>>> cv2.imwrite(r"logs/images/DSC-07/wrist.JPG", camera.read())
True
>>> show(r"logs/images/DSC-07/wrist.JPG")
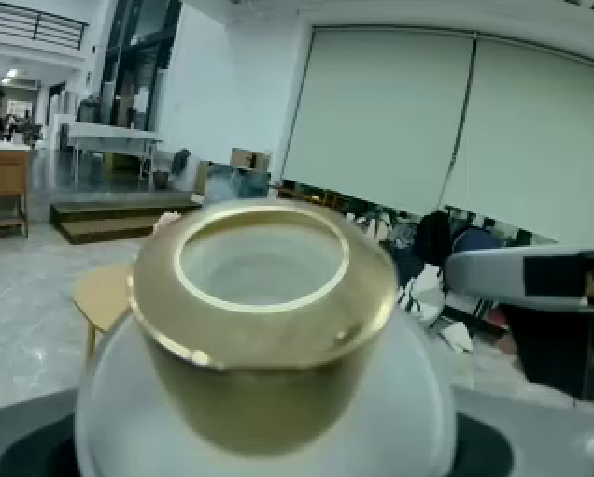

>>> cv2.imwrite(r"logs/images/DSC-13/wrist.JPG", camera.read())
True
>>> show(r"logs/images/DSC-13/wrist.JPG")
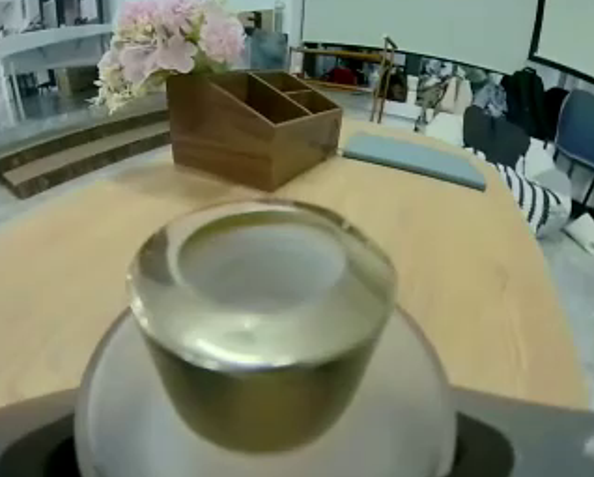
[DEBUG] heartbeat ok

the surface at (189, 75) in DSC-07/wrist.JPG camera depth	11 ft
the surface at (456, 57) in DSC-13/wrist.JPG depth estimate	5 ft
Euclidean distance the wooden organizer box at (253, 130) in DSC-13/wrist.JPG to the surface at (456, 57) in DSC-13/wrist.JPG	7 ft
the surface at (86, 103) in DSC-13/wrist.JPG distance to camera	6 ft
